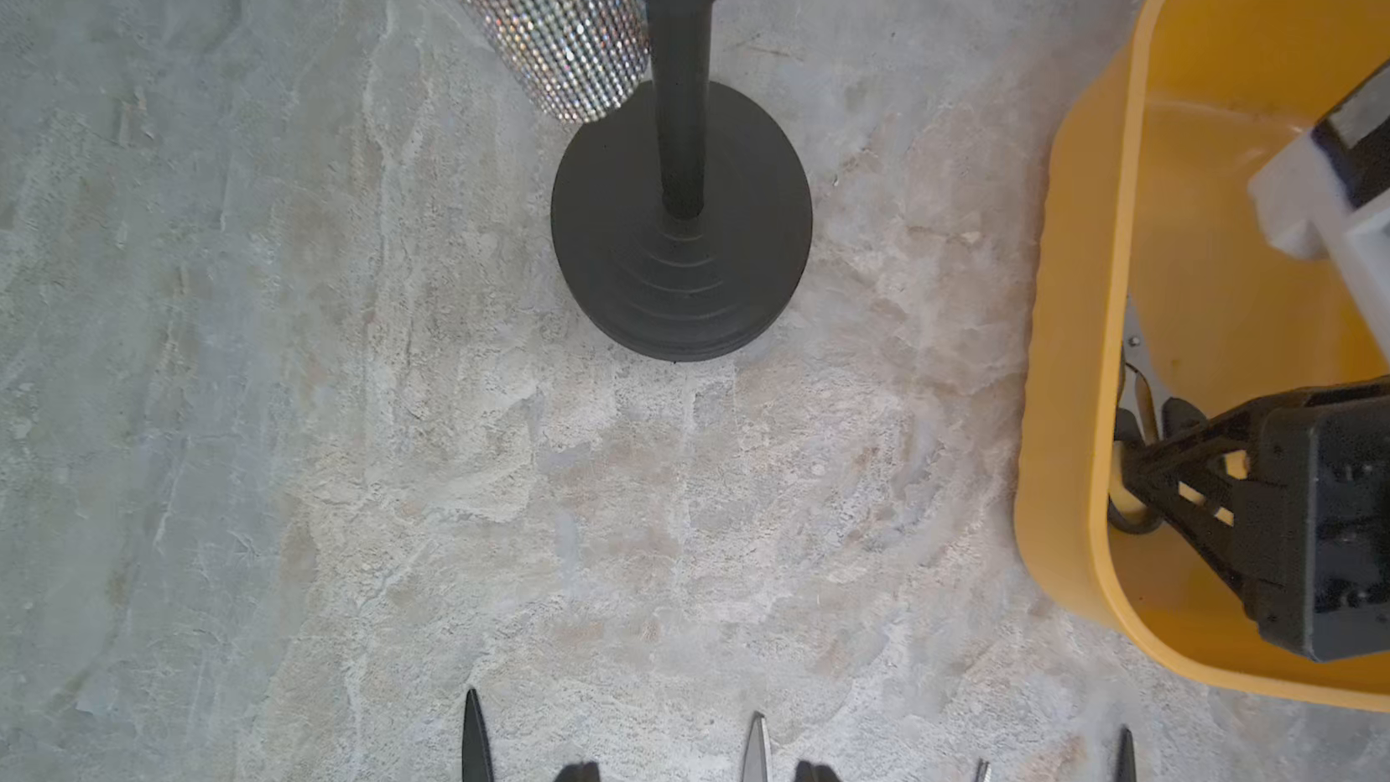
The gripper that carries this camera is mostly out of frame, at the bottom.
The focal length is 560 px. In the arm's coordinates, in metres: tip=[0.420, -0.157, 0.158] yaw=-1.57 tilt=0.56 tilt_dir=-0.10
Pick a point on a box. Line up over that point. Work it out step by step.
Box: at (1060, 424)
Spot straight below the gripper: (688, 611)
Error right in the image: about 0.135 m
Error up in the image: about 0.068 m
Image right, in the arm's axes = (cos(yaw), sin(yaw)) = (cos(-1.57), sin(-1.57)) = (0.001, -1.000)
Image up, in the arm's axes = (-sin(yaw), cos(yaw)) = (1.000, 0.001)
Move = error right * image right + error up * image up = 0.135 * (0.001, -1.000) + 0.068 * (1.000, 0.001) = (0.068, -0.135) m
New position = tip + move = (0.420, -0.157) + (0.068, -0.135) = (0.488, -0.292) m
Length of the move = sqrt(0.068^2 + (-0.135)^2) = 0.151 m
Lined up before the move (within 0.02 m)? 0.151 >= 0.02, so no
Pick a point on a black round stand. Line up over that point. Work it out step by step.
Black round stand: at (681, 232)
Spot straight below the gripper: (688, 611)
Error right in the image: about -0.004 m
Error up in the image: about 0.143 m
Image right, in the arm's axes = (cos(yaw), sin(yaw)) = (cos(-1.57), sin(-1.57)) = (0.001, -1.000)
Image up, in the arm's axes = (-sin(yaw), cos(yaw)) = (1.000, 0.001)
Move = error right * image right + error up * image up = -0.004 * (0.001, -1.000) + 0.143 * (1.000, 0.001) = (0.143, 0.004) m
New position = tip + move = (0.420, -0.157) + (0.143, 0.004) = (0.563, -0.153) m
Length of the move = sqrt(0.143^2 + 0.004^2) = 0.143 m
Lined up before the move (within 0.02 m)? 0.143 >= 0.02, so no
